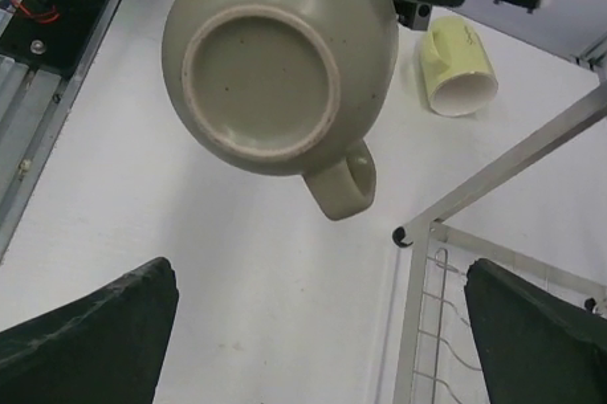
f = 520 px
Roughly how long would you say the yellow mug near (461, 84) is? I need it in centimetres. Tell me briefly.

Based on the photo, the length of the yellow mug near (461, 84) is estimated at 12.2cm.

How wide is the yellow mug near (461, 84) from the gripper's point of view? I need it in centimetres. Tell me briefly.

To fit around the yellow mug near (461, 84), the fingers should spread 7.6cm.

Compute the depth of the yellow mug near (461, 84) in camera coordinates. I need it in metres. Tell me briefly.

The distance between the lens and the yellow mug near (461, 84) is 0.639m.

